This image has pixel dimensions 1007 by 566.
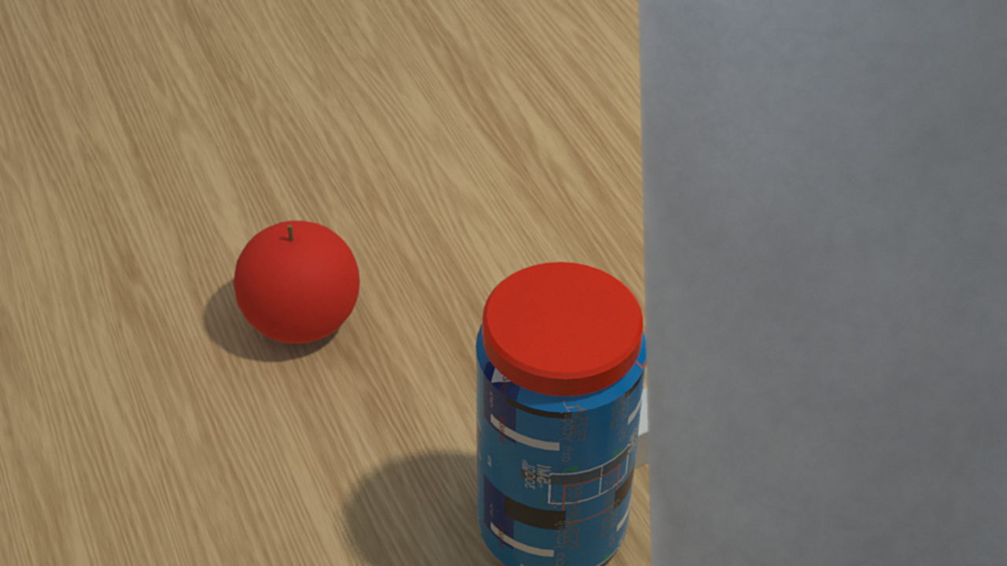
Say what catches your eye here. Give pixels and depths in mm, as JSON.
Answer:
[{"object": "jar", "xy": [558, 414], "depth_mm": 637}]

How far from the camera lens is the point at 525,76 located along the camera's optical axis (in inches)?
39.89

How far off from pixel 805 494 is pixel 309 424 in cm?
60.5

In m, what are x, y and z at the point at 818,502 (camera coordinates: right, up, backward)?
(0.045, -0.032, -0.215)

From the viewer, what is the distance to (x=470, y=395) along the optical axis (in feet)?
2.67

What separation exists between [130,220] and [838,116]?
0.78m

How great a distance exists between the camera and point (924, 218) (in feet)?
0.60

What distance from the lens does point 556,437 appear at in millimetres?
648

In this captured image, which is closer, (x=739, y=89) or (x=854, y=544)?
(x=739, y=89)

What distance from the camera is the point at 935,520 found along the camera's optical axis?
0.702ft

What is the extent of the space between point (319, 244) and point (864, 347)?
631 millimetres

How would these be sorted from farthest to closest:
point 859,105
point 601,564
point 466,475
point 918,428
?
point 466,475, point 601,564, point 918,428, point 859,105

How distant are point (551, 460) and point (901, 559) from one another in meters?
0.44

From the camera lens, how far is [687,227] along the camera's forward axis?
0.20 meters

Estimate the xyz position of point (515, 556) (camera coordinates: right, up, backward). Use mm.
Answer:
(6, -132, -721)

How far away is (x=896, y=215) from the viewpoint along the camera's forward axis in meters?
0.18

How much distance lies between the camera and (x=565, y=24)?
1.05 m

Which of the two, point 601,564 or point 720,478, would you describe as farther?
point 601,564
